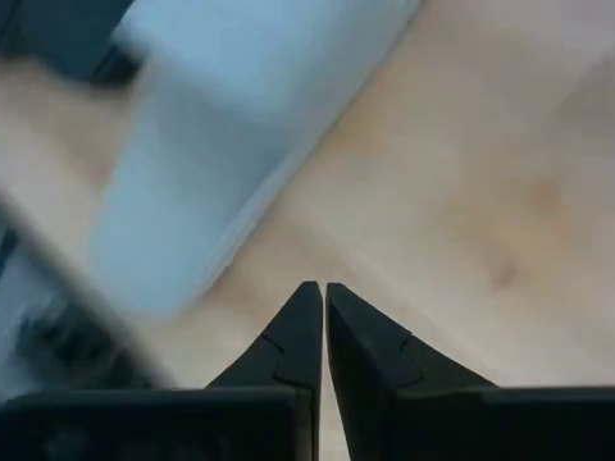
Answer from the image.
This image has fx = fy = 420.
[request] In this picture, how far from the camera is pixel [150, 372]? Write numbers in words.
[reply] two hundred sixty millimetres
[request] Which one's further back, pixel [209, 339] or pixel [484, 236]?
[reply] pixel [209, 339]
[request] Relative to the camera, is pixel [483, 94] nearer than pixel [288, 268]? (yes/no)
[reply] yes
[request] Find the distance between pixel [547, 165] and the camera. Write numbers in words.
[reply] one hundred seventy-eight millimetres
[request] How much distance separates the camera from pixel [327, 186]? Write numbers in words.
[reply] two hundred ten millimetres
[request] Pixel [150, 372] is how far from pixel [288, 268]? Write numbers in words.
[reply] one hundred nineteen millimetres
